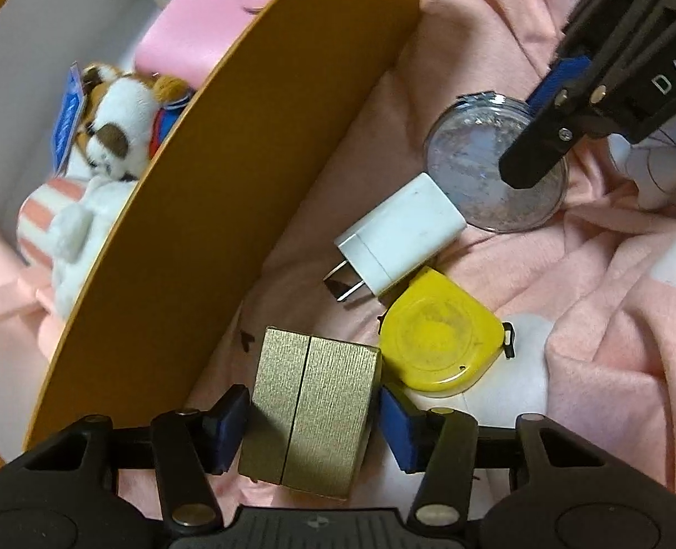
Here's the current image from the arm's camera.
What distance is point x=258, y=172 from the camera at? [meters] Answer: about 0.155m
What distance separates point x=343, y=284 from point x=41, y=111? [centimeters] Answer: about 25.8cm
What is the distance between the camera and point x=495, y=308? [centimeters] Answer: about 19.4cm
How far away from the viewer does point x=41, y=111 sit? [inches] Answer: about 9.2in
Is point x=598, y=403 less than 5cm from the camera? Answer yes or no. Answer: no
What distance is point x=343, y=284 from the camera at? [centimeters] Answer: about 20.5cm
